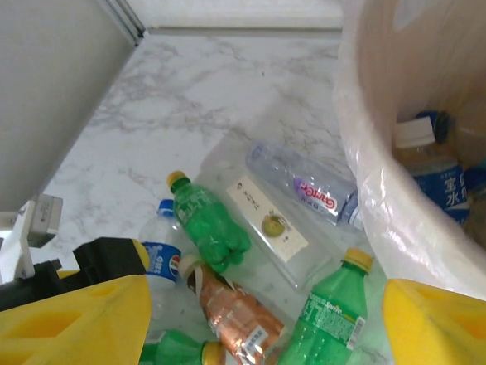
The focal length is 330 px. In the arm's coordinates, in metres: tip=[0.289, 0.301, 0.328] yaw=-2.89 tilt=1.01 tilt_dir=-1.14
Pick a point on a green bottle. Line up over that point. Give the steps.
Green bottle: at (332, 319)
Spot straight below the gripper: (344, 347)
Offset right in the image ≈ -0.008 m
Offset up in the image ≈ 0.023 m
Image right, in the arm's axes = (cos(yaw), sin(yaw)) = (cos(-2.89), sin(-2.89)) = (-0.969, -0.249)
Image up, in the arm's axes = (-sin(yaw), cos(yaw)) = (0.249, -0.969)
Move = offset right × image right + offset up × image up = -0.008 × (-0.969, -0.249) + 0.023 × (0.249, -0.969) = (0.013, -0.020) m
Goal = tip + move = (0.289, 0.301) + (0.013, -0.020) = (0.302, 0.281) m
Length of the move = √(0.013² + (-0.020)²) = 0.024 m
Already lined up (within 0.02 m)? 0.024 ≥ 0.02, so no
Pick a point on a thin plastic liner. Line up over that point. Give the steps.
Thin plastic liner: at (435, 37)
Spot straight below the gripper: (344, 347)
Offset right in the image ≈ 0.102 m
Offset up in the image ≈ 0.183 m
Image right, in the arm's axes = (cos(yaw), sin(yaw)) = (cos(-2.89), sin(-2.89)) = (-0.969, -0.249)
Image up, in the arm's axes = (-sin(yaw), cos(yaw)) = (0.249, -0.969)
Move = offset right × image right + offset up × image up = 0.102 × (-0.969, -0.249) + 0.183 × (0.249, -0.969) = (-0.053, -0.203) m
Goal = tip + move = (0.289, 0.301) + (-0.053, -0.203) = (0.236, 0.098) m
Length of the move = √((-0.053)² + (-0.203)²) = 0.210 m
Already lined up (within 0.02 m)? 0.210 ≥ 0.02, so no
